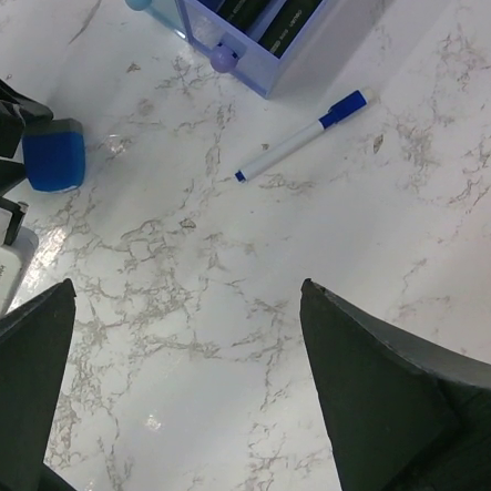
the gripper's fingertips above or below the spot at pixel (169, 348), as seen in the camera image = above
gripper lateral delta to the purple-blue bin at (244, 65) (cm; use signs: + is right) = 3.9
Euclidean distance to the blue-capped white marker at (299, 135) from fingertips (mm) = 204
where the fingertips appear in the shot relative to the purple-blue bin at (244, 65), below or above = below
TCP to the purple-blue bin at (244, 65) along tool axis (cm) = 19.3
